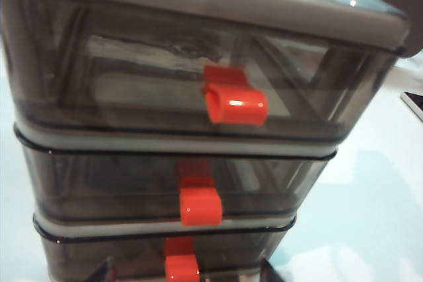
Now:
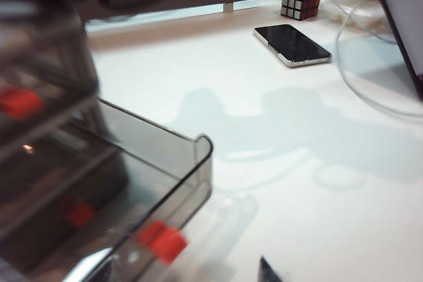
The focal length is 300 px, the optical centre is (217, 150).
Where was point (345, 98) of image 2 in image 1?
out of view
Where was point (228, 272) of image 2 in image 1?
out of view
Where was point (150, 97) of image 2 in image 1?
hidden
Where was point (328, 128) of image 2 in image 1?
out of view
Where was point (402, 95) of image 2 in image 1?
out of view
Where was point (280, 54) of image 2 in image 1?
out of view
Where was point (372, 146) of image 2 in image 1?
out of view
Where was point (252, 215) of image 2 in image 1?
out of view
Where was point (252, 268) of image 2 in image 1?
out of view
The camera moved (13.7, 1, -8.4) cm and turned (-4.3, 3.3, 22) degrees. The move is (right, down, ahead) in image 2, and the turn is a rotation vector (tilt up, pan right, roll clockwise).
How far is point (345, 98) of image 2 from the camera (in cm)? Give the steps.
Same point in image 1: out of view, so can't triangulate
Depth by eye ≈ 39.3 cm
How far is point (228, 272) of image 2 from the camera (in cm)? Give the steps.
Same point in image 1: out of view, so can't triangulate
Depth by eye ≈ 22.2 cm
